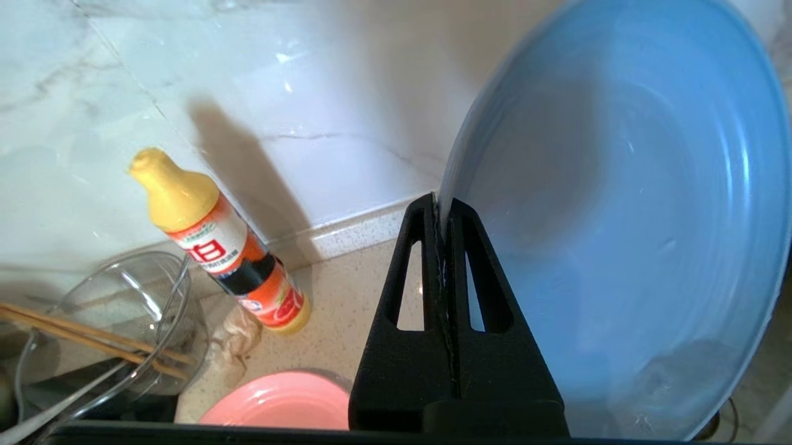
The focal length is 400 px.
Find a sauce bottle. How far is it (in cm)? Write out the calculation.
Position in the image: (217, 241)
Endpoints: (198, 263), (241, 216)
Span in pixels = √((241 - 198)² + (263 - 216)²) = 64 px
Physical span ≈ 5.0 cm
Distance from the camera = focal length · physical span / span in pixels = 400 · 5.0 / 64 = 31.2 cm
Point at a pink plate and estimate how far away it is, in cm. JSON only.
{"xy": [279, 402], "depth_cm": 38.7}
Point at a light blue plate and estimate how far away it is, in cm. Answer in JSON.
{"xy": [618, 217], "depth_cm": 18.1}
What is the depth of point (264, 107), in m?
0.350
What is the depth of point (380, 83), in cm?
35.3
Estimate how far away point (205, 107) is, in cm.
34.2
